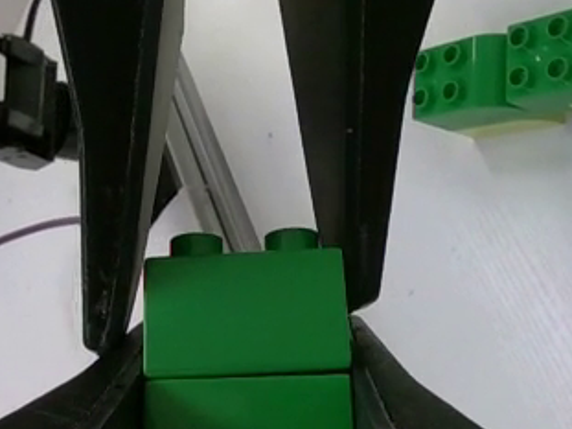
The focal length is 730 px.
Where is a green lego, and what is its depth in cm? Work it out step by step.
Position in the image: (234, 315)
Opposite edges: (145, 307), (344, 299)
Apparent size = √((344 − 145)² + (307 − 299)²) = 199 px
Physical size ≈ 3.0 cm
Depth = focal length × physical size / apparent size = 730 × 3.0 / 199 = 11.0 cm
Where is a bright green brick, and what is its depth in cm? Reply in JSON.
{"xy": [274, 409], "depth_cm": 10.7}
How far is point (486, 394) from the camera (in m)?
0.34
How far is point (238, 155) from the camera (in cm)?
50.5
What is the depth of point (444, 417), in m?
0.09
